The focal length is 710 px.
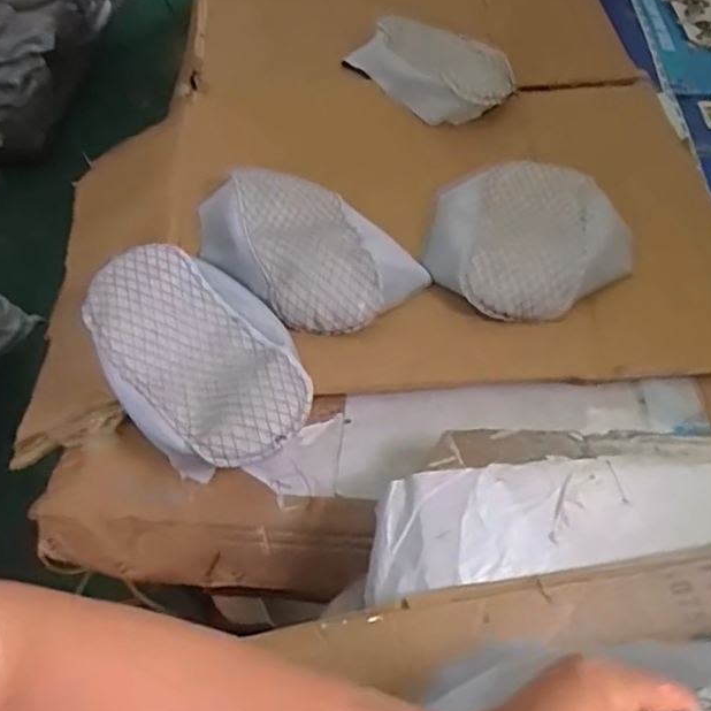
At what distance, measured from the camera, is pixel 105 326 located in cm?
82.7

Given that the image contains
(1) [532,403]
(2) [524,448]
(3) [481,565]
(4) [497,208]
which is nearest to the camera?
(3) [481,565]

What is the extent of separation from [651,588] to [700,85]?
1014mm

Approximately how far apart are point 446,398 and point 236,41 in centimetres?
89.1

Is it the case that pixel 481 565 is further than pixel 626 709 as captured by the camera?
Yes

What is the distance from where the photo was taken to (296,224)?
946mm

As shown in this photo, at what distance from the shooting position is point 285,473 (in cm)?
81.9

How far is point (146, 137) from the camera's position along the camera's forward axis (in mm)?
1210

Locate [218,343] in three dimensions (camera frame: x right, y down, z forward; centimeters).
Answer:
(-16.4, -1.5, 85.0)

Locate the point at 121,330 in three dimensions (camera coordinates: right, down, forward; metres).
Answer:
(-0.273, -0.029, 0.831)

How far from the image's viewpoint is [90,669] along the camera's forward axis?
32.0 centimetres

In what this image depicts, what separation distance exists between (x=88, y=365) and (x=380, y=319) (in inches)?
17.26

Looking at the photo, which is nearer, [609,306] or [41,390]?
[609,306]

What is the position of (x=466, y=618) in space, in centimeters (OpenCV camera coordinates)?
(9.3, 21.8, 60.8)

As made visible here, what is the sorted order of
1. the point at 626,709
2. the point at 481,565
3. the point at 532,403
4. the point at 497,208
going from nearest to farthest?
the point at 626,709, the point at 481,565, the point at 532,403, the point at 497,208

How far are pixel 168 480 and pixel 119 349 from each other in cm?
16.0

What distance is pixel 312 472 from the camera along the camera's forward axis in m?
0.82

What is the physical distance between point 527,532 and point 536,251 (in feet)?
1.22

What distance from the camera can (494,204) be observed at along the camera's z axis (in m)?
0.96

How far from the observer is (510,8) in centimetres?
158.7

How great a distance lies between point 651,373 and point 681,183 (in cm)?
37.4

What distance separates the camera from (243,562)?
2.602 feet

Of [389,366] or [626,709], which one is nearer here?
[626,709]
